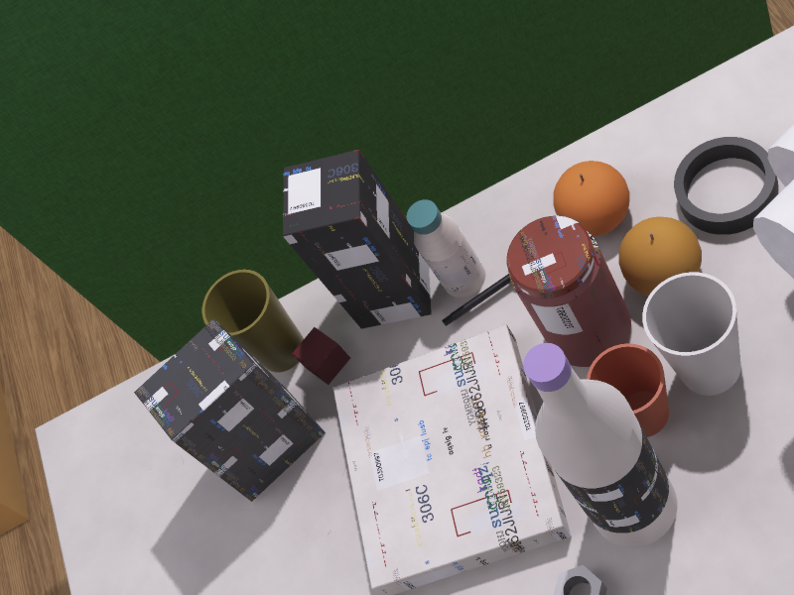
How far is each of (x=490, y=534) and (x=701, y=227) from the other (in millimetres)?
354

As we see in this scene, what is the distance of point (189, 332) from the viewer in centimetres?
200.6

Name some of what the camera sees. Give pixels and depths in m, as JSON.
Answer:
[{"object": "cube", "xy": [321, 355], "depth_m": 1.346}]

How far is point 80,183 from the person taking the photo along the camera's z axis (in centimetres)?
169.6

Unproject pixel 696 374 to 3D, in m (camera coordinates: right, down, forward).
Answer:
(0.255, 0.066, 1.171)

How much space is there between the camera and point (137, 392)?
124.2 cm

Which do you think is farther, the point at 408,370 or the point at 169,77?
the point at 169,77

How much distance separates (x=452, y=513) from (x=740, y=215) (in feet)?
1.25

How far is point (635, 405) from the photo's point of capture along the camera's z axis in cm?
123.9

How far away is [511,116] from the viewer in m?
1.87

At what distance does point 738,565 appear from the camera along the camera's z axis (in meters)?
1.14

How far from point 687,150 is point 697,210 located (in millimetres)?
89

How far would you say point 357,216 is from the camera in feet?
3.97

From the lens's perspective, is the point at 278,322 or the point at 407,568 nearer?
the point at 407,568

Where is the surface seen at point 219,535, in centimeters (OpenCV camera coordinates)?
(-17.2, 23.1, 133.4)

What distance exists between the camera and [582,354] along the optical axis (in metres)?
1.25

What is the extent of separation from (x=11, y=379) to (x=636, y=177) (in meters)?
1.62
